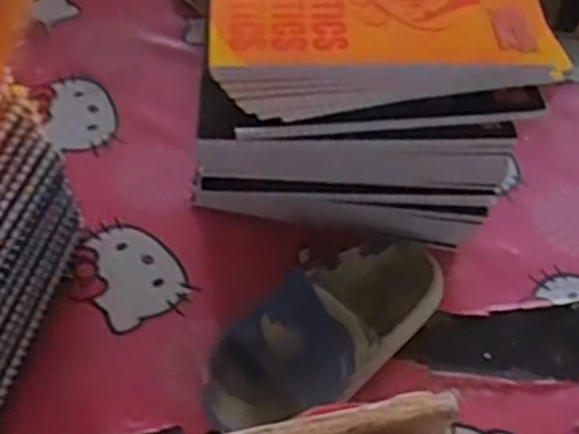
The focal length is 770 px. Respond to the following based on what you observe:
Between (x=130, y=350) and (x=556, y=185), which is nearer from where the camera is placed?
(x=130, y=350)

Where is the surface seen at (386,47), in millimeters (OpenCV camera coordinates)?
(55, -97, 433)

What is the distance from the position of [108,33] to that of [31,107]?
10.76 inches

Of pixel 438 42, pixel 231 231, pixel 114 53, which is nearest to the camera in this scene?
pixel 438 42

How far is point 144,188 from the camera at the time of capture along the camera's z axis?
1.905 ft

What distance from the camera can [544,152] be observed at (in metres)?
0.60

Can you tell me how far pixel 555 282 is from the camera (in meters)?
0.54

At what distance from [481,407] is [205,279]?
7.98 inches

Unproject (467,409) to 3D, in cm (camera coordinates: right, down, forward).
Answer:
(11.4, 12.3, 49.2)

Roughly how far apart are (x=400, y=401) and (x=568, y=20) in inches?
17.84

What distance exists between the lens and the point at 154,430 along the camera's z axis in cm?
47.7

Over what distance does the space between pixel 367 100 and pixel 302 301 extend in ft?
0.41

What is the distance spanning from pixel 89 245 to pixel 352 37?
24.4 centimetres

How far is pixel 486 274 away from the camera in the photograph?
1.781 ft

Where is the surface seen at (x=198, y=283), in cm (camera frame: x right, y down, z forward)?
(-6.2, 4.6, 53.5)

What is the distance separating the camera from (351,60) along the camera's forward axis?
16.84 inches

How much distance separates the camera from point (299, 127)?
1.540 feet

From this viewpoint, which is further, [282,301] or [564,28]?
[564,28]

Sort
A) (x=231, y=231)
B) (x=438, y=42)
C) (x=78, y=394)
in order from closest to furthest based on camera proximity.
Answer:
(x=438, y=42) → (x=78, y=394) → (x=231, y=231)

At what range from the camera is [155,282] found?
1.755 ft

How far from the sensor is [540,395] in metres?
0.49

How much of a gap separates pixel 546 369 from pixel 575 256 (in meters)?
0.09

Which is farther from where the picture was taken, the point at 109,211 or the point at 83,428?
the point at 109,211
